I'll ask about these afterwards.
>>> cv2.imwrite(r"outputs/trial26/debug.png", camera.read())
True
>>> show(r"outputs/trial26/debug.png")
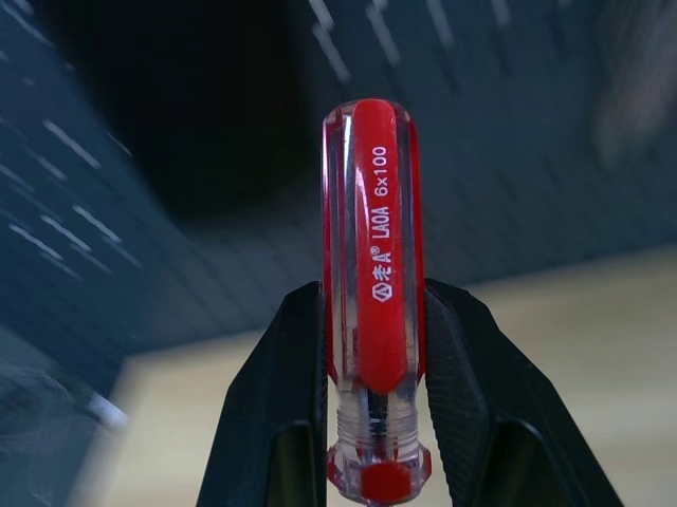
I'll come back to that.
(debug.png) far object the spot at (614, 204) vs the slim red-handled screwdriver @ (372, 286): The spot at (614, 204)
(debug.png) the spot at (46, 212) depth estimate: 26.2 centimeters
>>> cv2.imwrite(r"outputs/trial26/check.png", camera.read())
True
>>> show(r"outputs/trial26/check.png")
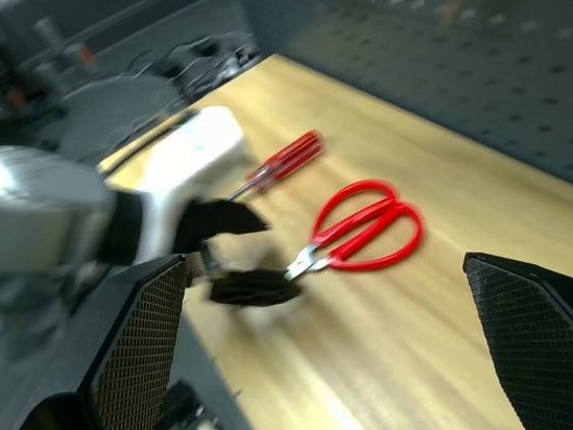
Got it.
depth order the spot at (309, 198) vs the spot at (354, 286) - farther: The spot at (309, 198)
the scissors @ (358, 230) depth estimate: 33.9 centimeters
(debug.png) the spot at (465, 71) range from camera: 18.7 centimeters
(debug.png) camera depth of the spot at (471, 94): 19.4 centimeters
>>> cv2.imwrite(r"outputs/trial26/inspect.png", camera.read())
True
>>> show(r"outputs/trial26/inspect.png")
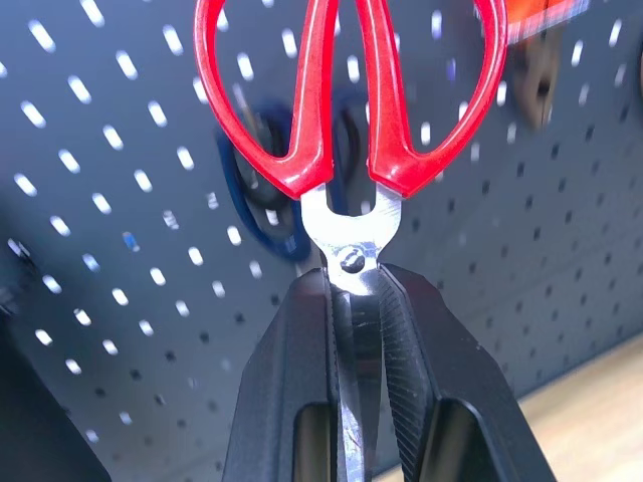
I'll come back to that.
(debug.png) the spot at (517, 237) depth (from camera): 25.1 centimeters
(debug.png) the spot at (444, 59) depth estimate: 18.5 centimeters
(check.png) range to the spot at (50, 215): 20.4 centimeters
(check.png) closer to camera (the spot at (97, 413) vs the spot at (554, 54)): The spot at (97, 413)
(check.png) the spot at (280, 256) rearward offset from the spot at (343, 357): 7.4 centimeters
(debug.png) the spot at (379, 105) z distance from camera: 9.2 centimeters
